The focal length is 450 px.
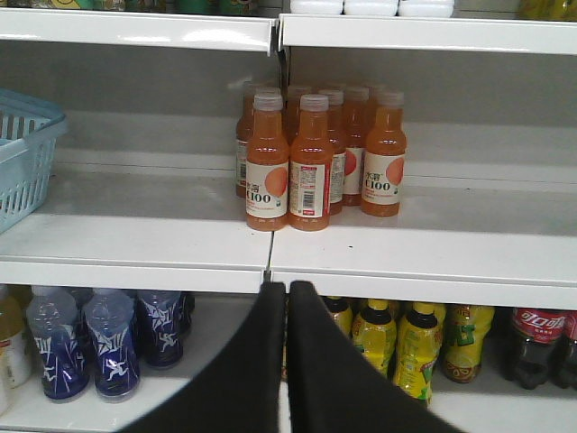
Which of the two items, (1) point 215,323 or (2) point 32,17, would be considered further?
(1) point 215,323

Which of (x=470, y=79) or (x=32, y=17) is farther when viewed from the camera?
(x=470, y=79)

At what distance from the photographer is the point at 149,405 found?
2.389 feet

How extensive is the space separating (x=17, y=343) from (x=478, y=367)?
76.9 centimetres

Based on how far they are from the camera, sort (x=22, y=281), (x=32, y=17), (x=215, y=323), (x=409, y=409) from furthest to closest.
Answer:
1. (x=215, y=323)
2. (x=22, y=281)
3. (x=32, y=17)
4. (x=409, y=409)

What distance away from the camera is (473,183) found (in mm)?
861

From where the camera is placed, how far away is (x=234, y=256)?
59.1cm

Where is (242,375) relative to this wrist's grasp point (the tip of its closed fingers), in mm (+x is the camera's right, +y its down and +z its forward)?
(-7, -2, -47)

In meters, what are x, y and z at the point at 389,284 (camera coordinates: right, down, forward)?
(0.128, 0.103, 0.561)

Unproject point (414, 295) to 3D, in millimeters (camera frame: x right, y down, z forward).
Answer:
(160, 117, 563)

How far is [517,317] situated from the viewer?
2.474 ft

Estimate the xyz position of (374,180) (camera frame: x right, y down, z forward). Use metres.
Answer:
(0.139, -0.034, 0.708)

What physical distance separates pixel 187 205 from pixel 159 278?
0.655ft

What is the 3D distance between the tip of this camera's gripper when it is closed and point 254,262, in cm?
46.2

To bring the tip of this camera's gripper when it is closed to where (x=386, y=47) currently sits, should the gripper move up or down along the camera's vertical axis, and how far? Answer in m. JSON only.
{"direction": "up", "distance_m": 0.185}

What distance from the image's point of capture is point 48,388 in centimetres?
71.7

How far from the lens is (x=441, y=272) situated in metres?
0.57

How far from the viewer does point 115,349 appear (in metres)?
0.70

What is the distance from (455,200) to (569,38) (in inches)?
15.55

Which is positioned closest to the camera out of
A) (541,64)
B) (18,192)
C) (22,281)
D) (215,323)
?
(22,281)

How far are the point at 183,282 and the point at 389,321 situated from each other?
12.41 inches

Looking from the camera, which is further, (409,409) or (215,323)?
(215,323)

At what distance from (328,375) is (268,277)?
0.50 meters

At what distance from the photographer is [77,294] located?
0.71m

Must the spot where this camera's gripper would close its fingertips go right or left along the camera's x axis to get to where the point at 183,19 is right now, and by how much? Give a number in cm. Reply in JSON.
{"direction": "left", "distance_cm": 10.4}

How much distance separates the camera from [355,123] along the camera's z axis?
720 mm

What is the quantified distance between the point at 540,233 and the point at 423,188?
0.727ft
